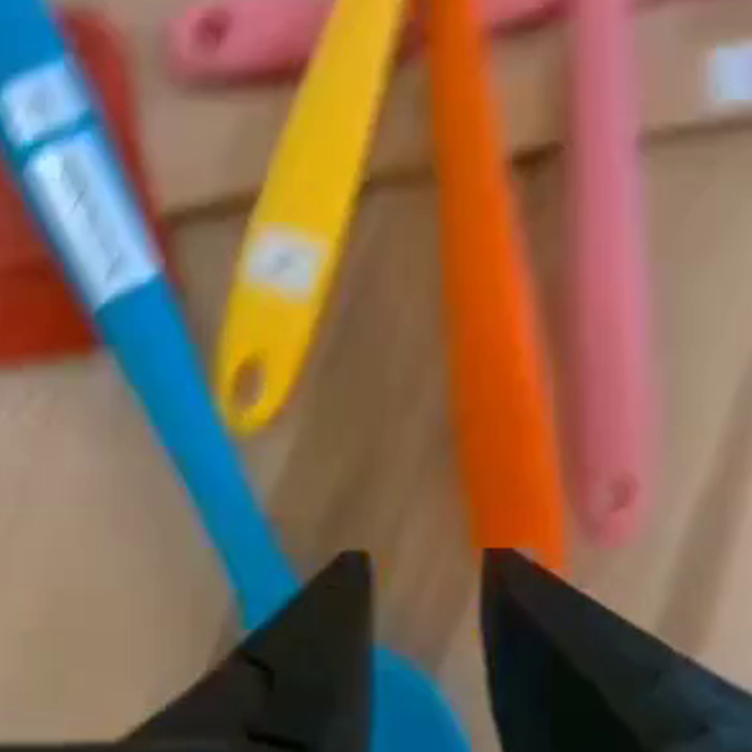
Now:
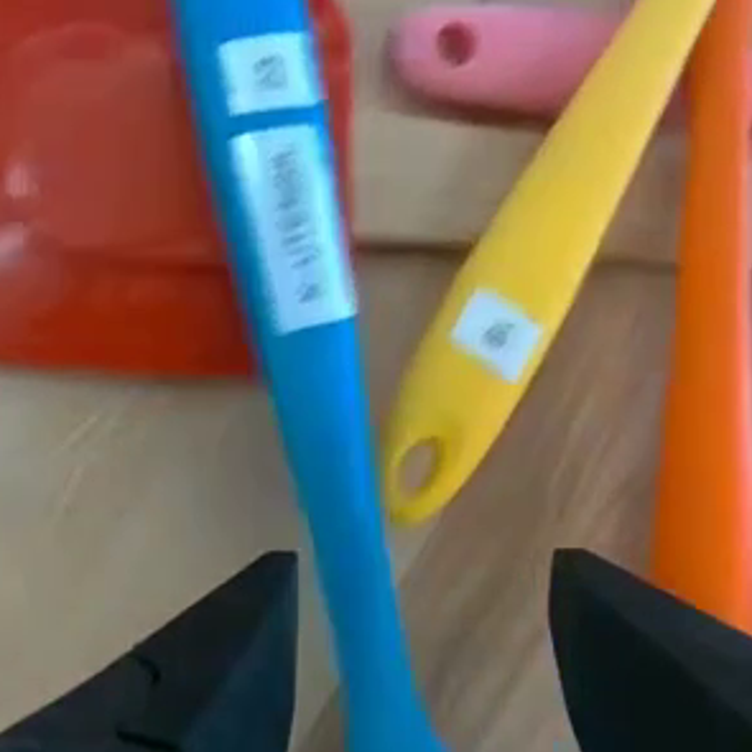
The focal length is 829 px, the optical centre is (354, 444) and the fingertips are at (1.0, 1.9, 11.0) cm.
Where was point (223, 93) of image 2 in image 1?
[12, 124]
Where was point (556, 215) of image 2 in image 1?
[311, 155]
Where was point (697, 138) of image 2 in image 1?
[433, 55]
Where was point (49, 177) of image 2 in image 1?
out of view
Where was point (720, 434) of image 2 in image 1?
[498, 306]
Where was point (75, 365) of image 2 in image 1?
out of view
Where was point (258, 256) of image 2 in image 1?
[71, 245]
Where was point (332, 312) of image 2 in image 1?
[136, 276]
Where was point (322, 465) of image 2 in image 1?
[166, 403]
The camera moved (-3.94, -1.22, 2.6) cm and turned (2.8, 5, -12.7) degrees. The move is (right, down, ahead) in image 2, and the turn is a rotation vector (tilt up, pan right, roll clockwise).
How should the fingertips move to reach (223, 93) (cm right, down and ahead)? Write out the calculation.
Same point in image 1: (12, 124)
Lens distortion: small
Corrected for the turn = (12, 124) rotated by (-2.8, -5, 12.7) degrees = (10, 83)
Parallax in x = 10 - 223 = -213 px
Pixels from centre = 10 - 354 = -344 px
Depth = (focal length * move right - pixels from centre * move ahead) / parallax = (829 * (-3.94) - (-344) * 2.6) / (-213) = (-3266.26 - (-894.4)) / (-213) = -2371.86 / (-213) = 11.1 cm
Right of the camera = (x - centre x) * depth / focal length = (223 - 354) * 11.1 / 829 = -1.8 cm
Down from the camera = (y - centre y) * depth / focal length = (93 - 444) * 11.1 / 829 = -4.7 cm
Offset = (right, down, depth) - fingertips = (-1.8, -4.7, 11.1) - (1.0, 1.9, 11.0) = (-2.8, -6.6, 0.1) cm
Is that point where the fingertips would close? no
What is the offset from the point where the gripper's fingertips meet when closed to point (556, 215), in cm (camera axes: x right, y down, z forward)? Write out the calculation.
Same point in image 1: (311, 155)
Lens distortion: small
Corrected for the turn = (311, 155) rotated by (-2.8, -5, 12.7) degrees = (300, 188)
Parallax in x = 300 - 556 = -256 px
Pixels from centre = 300 - 354 = -54 px
Depth = (focal length * move right - pixels from centre * move ahead) / parallax = (829 * (-3.94) - (-54) * 2.6) / (-256) = (-3266.26 - (-140.4)) / (-256) = -3125.86 / (-256) = 12.2 cm
Right of the camera = (x - centre x) * depth / focal length = (556 - 354) * 12.2 / 829 = 3.0 cm
Down from the camera = (y - centre y) * depth / focal length = (215 - 444) * 12.2 / 829 = -3.4 cm
Offset = (right, down, depth) - fingertips = (3.0, -3.4, 12.2) - (1.0, 1.9, 11.0) = (2.0, -5.3, 1.2) cm
Is that point where the fingertips would close? no
